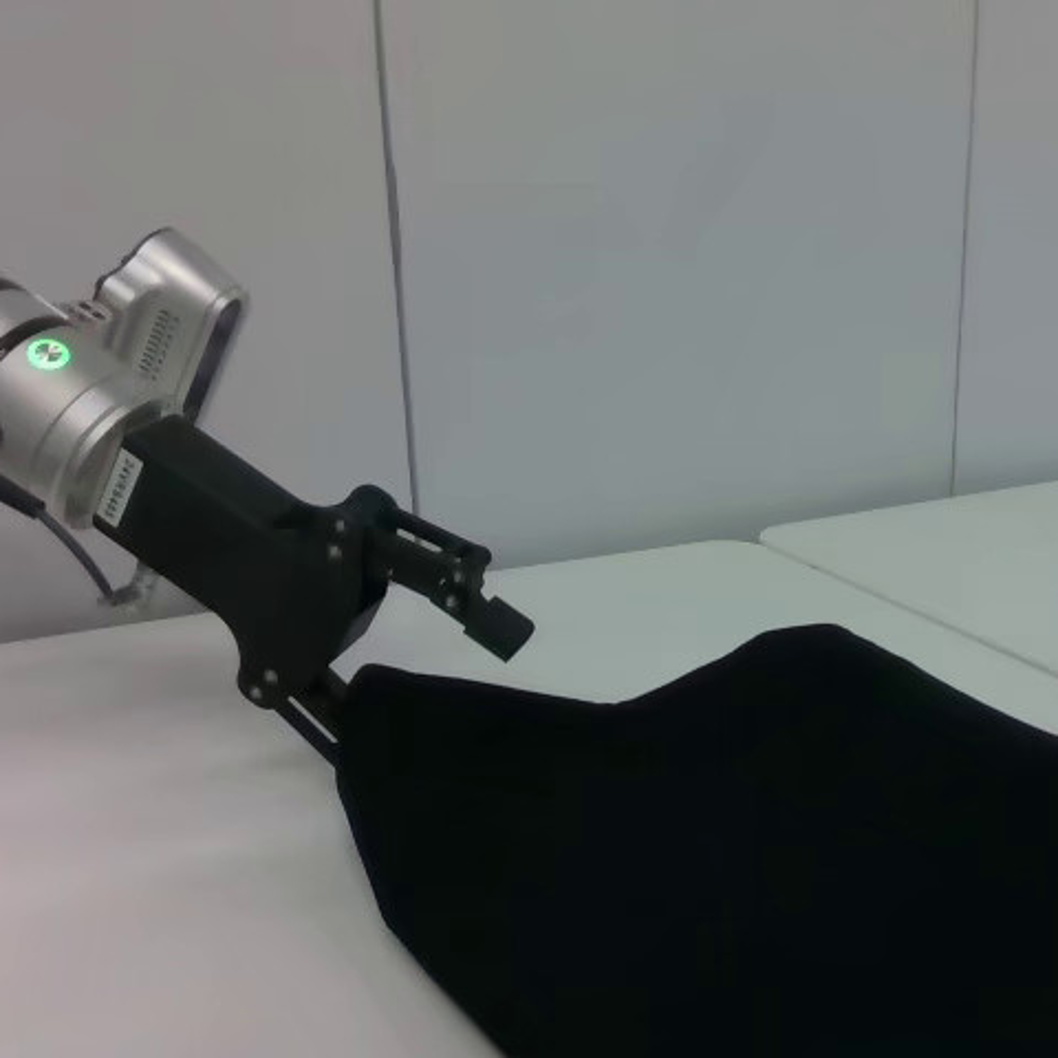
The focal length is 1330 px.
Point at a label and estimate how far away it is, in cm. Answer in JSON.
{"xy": [126, 468], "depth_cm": 49.1}
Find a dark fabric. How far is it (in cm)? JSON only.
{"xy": [801, 849], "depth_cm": 45.2}
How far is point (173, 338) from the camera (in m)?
0.545
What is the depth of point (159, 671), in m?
0.637
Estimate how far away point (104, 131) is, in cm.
67.1
